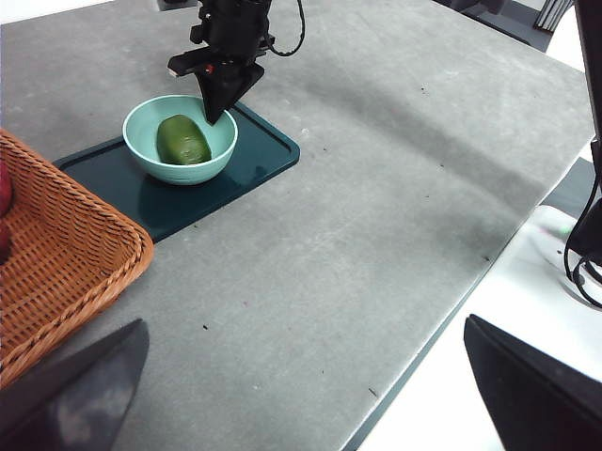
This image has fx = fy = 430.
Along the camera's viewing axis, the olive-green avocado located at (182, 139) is 48.6 centimetres out.
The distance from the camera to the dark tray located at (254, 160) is 54.6 centimetres.
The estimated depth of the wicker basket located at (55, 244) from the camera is 42.4 centimetres.
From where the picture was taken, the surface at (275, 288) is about 42.4 centimetres away.
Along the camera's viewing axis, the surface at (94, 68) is 65.0 centimetres out.
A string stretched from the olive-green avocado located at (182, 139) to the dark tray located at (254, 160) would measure 9.6 centimetres.
